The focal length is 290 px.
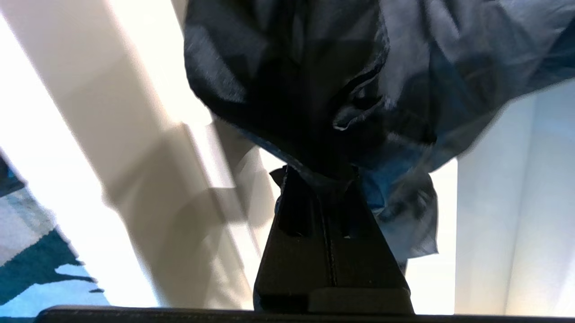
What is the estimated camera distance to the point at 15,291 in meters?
0.721

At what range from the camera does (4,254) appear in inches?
26.58

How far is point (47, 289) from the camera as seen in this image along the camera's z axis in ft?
2.367

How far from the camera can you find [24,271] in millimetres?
696
